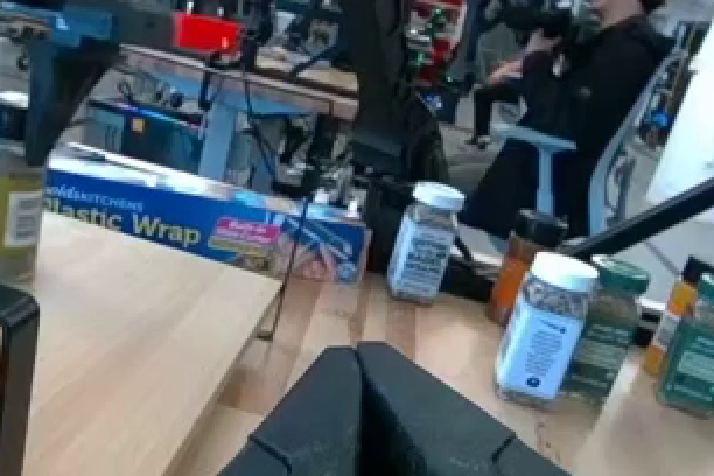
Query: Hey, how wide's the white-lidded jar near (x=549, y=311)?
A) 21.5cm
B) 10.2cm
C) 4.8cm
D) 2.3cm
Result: C) 4.8cm
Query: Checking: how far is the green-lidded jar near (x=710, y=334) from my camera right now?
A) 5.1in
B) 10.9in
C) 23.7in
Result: C) 23.7in
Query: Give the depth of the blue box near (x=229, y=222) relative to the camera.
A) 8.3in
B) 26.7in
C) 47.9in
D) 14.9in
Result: B) 26.7in
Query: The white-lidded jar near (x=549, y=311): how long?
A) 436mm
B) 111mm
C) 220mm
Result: B) 111mm
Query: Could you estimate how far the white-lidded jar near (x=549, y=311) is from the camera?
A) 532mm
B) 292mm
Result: A) 532mm
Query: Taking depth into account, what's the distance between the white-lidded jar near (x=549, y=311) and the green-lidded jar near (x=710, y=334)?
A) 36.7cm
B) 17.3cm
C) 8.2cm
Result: B) 17.3cm
